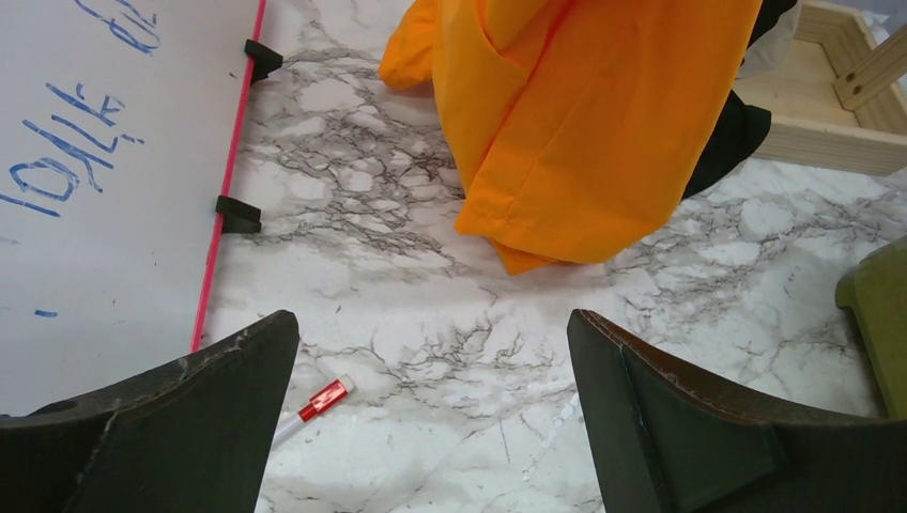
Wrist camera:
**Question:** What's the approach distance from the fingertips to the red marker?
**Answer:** 5.3 cm.

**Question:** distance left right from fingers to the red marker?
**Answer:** Left by 7.9 cm.

